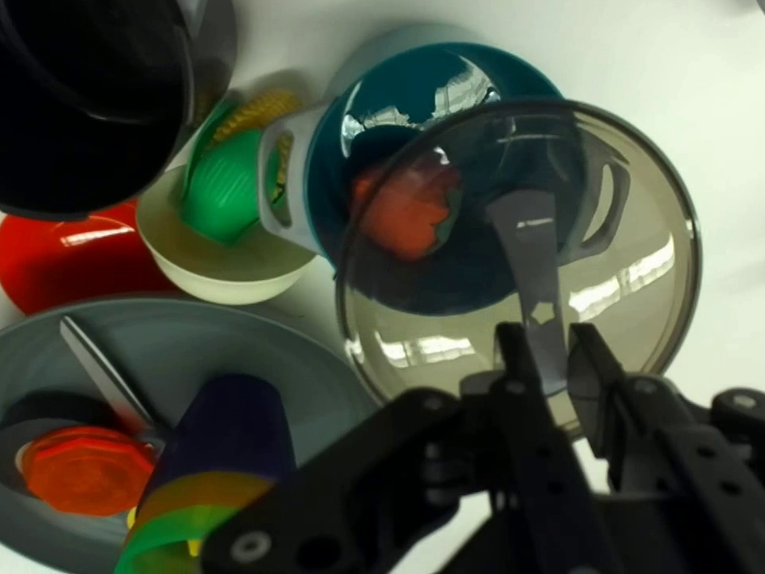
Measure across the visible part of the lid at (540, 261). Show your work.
Physical size ≈ 11.5 cm
Endpoints: (350, 227), (697, 289)
Size in the image = √((697 − 350)² + (289 − 227)²) = 352 px
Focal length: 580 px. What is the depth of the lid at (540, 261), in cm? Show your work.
Distance from the camera = focal length × physical size ÷ size in the image = 580 × 11.5 ÷ 352 = 18.9 cm
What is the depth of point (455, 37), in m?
0.265
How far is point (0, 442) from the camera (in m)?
0.314
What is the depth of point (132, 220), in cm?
28.5
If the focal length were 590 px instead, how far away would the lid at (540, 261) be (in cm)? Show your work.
Distance from the camera = focal length × physical size ÷ size in the image = 590 × 11.5 ÷ 352 = 19.3 cm
